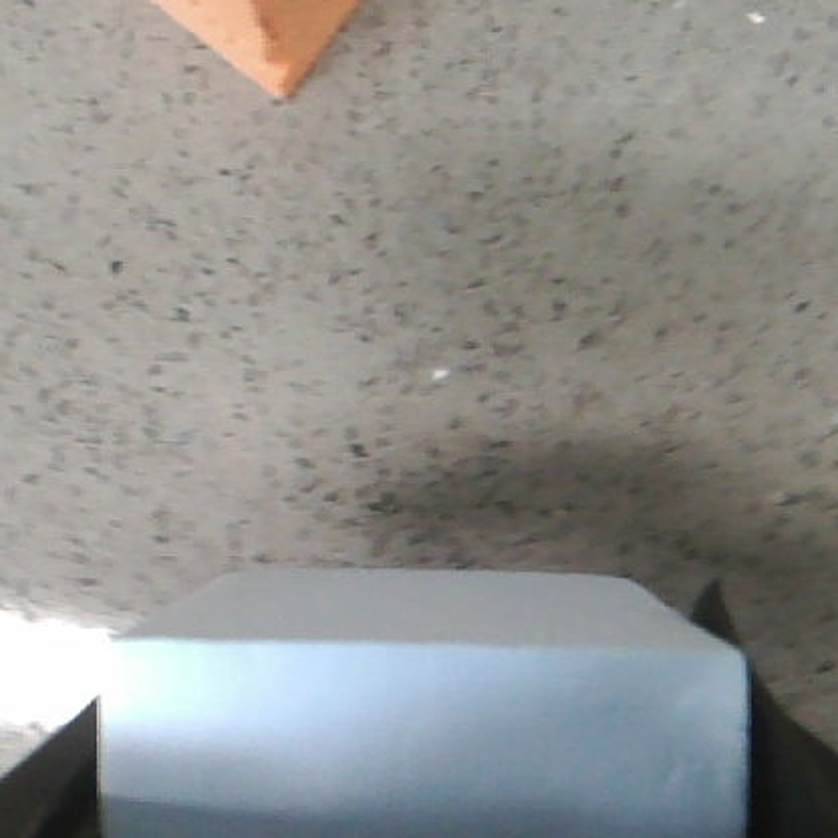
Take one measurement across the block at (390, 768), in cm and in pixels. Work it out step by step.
Actual size ≈ 5.7 cm
Edge pixels: (101, 768), (746, 768)
Size in the image = 746 - 101 = 645 px
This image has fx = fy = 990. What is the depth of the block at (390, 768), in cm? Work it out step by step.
Depth = focal length · actual size / size in the image = 990 · 5.7 / 645 = 8.7 cm
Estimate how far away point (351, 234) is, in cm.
20.3
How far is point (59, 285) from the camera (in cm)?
20.2
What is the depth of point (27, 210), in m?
0.202
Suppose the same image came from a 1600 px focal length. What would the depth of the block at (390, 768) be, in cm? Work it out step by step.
Depth = focal length · actual size / size in the image = 1600 · 5.7 / 645 = 14.1 cm
